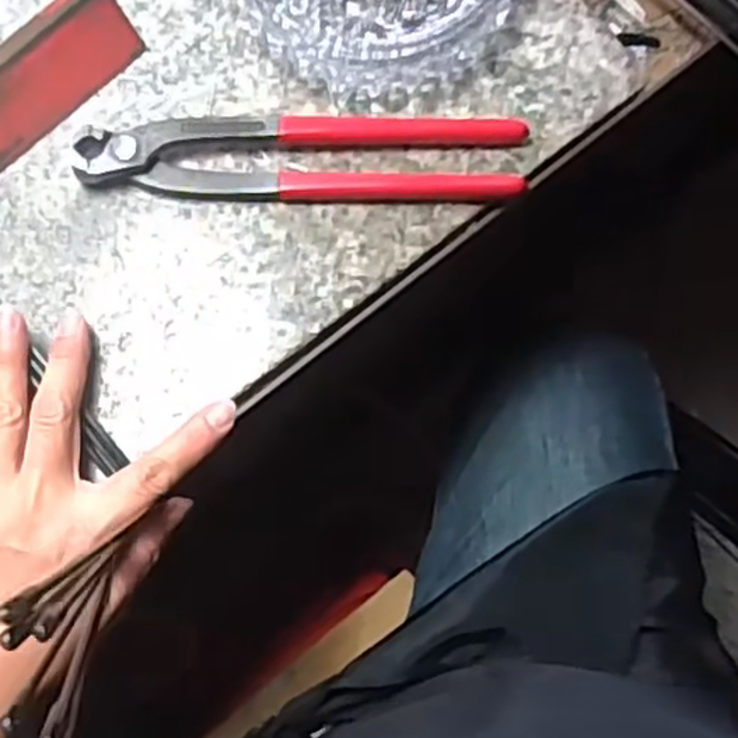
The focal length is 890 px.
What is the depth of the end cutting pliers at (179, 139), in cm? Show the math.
Opposite edges: (74, 145), (524, 145)
True size across the line of sight ≈ 20.0 cm
Apparent size = 524 - 74 = 450 px
Distance = focal length · true size / apparent size = 890 · 20.0 / 450 = 39.6 cm
